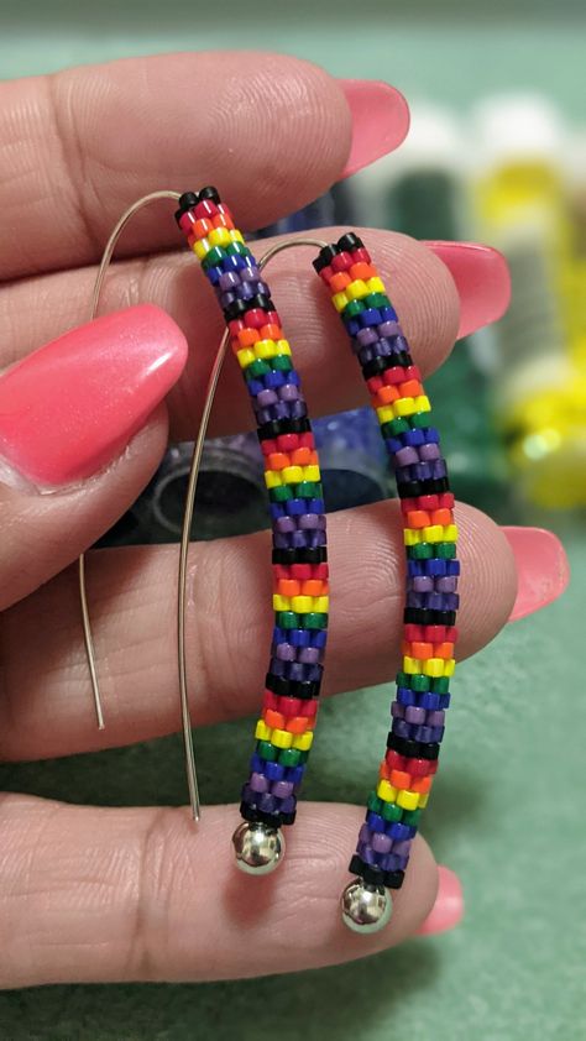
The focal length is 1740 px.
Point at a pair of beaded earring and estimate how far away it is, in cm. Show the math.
Position in the image: (308, 553)
Endpoints: (289, 244), (370, 930)
Apparent size = √((370 - 289)² + (930 - 244)²) = 691 px
Physical size ≈ 6.6 cm
Depth = focal length · physical size / apparent size = 1740 · 6.6 / 691 = 16.6 cm
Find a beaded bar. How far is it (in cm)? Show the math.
Position in the image: (423, 564)
Endpoints: (349, 233), (398, 885)
Apparent size = √((398 - 349)² + (885 - 233)²) = 654 px
Physical size ≈ 6.2 cm
Depth = focal length · physical size / apparent size = 1740 · 6.2 / 654 = 16.5 cm
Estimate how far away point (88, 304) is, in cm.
18.2
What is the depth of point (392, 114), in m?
0.189
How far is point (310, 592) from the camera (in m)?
0.164
